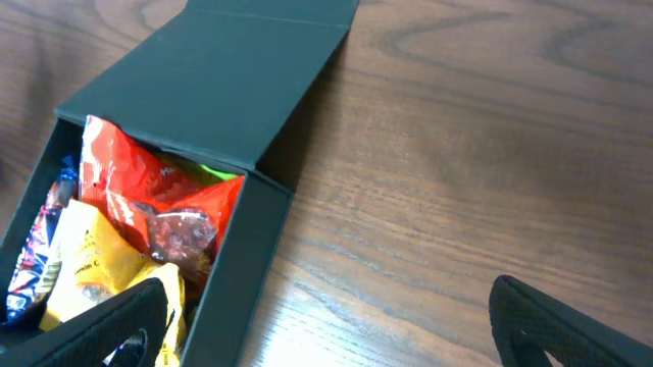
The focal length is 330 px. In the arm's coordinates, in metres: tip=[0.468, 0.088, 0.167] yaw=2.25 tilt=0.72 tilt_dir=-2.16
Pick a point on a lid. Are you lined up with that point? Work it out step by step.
Lid: at (200, 93)
Spot straight below the gripper: (381, 282)
Offset right in the image ≈ -0.136 m
Offset up in the image ≈ 0.148 m
Image right, in the arm's axes = (cos(yaw), sin(yaw)) = (cos(2.25), sin(2.25)) = (-0.628, 0.778)
Image up, in the arm's axes = (-sin(yaw), cos(yaw)) = (-0.778, -0.628)
Move = offset right * image right + offset up * image up = -0.136 * (-0.628, 0.778) + 0.148 * (-0.778, -0.628) = (-0.030, -0.199) m
Goal = tip + move = (0.468, 0.088) + (-0.030, -0.199) = (0.438, -0.111) m
Length of the move = sqrt((-0.030)^2 + (-0.199)^2) = 0.201 m
Lined up (within 0.02 m)? 0.201 >= 0.02, so no
